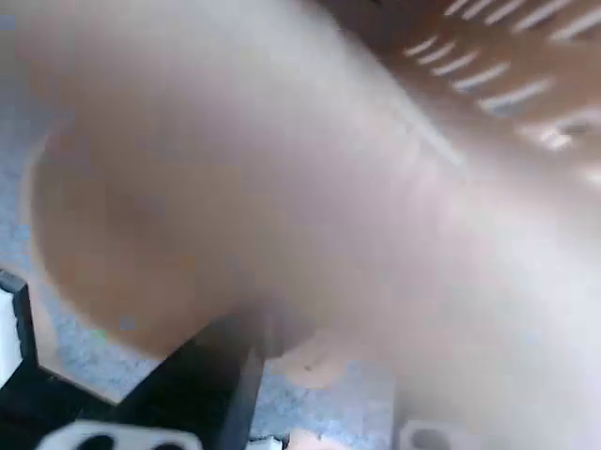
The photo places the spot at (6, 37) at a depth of fourteen centimetres.
